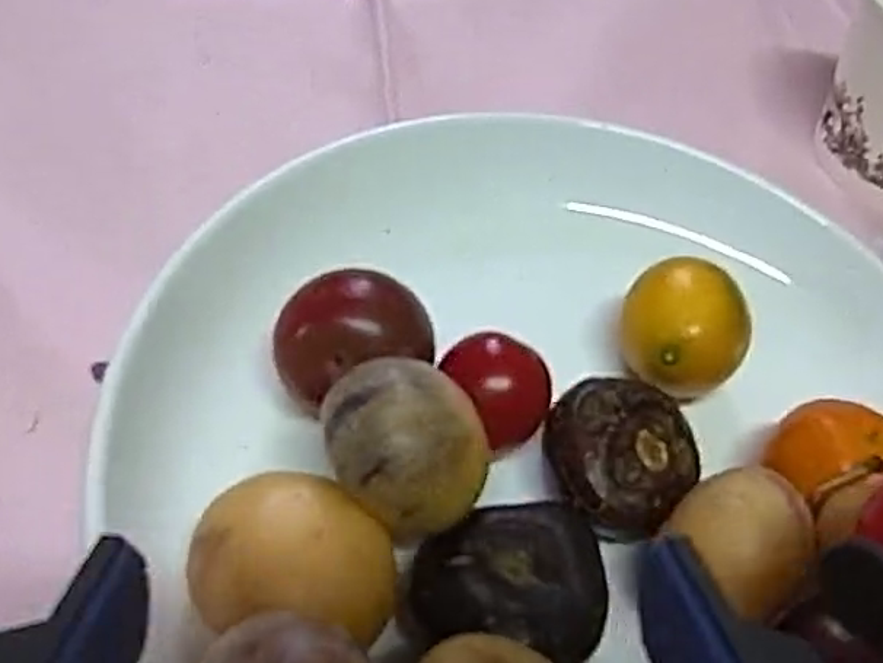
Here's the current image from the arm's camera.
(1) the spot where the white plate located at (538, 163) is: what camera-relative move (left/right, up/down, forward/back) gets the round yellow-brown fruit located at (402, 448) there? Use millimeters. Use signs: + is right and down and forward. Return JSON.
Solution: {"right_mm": 45, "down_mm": -76, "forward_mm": 102}
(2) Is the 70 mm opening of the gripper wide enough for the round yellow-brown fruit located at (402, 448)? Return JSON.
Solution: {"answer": true}
